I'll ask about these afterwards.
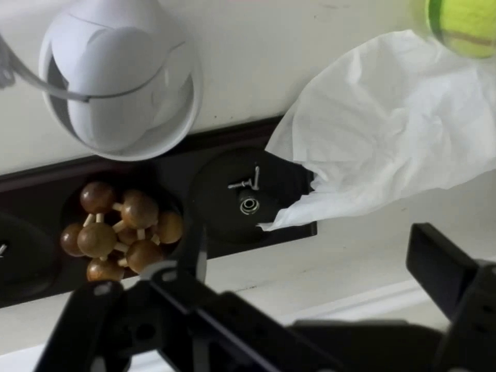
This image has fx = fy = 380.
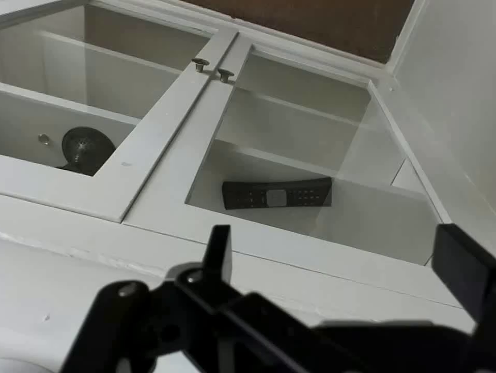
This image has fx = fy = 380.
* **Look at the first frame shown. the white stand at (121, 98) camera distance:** 12.7 centimetres
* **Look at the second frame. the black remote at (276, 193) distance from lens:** 56.7 centimetres
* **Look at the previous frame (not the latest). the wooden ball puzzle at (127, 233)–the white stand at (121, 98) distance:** 14.2 centimetres
